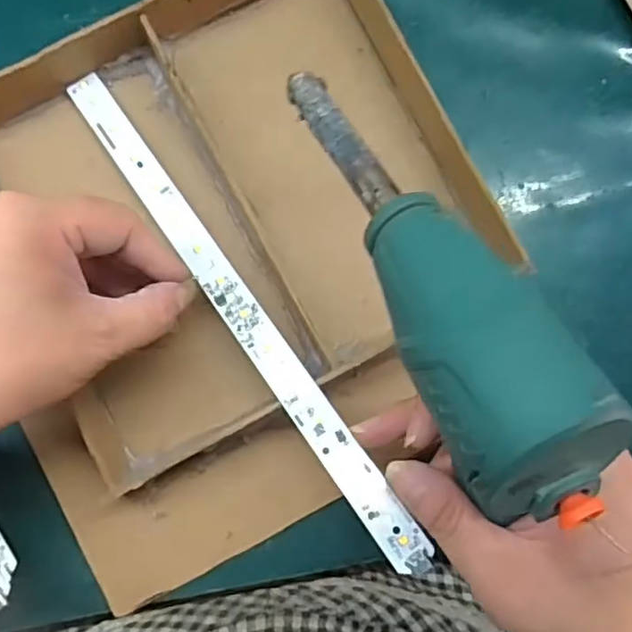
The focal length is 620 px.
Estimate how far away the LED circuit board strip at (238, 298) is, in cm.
28.9
